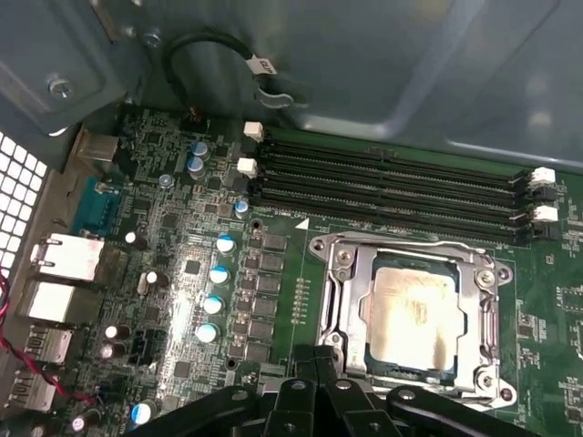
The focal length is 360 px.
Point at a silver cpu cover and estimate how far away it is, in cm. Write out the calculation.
Location: (399, 325)
Opposite edges: (322, 312), (498, 328)
Size in the image = sqrt((498 - 322)**2 + (328 - 312)**2) = 177 px
Real size ~ 8.3 cm
Depth = focal length * real size / size in the image = 360 * 8.3 / 177 = 16.9 cm
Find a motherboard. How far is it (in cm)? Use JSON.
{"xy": [211, 307], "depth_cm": 16.1}
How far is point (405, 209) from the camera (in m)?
0.19
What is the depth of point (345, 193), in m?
0.18
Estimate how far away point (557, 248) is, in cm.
18.6
